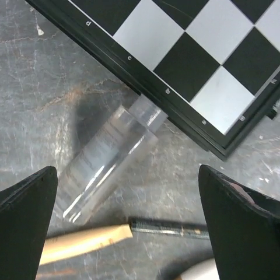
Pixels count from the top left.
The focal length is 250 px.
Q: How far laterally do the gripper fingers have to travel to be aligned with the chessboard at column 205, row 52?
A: Right: 2.2 inches.
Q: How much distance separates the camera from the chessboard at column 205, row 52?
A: 6.9 inches.
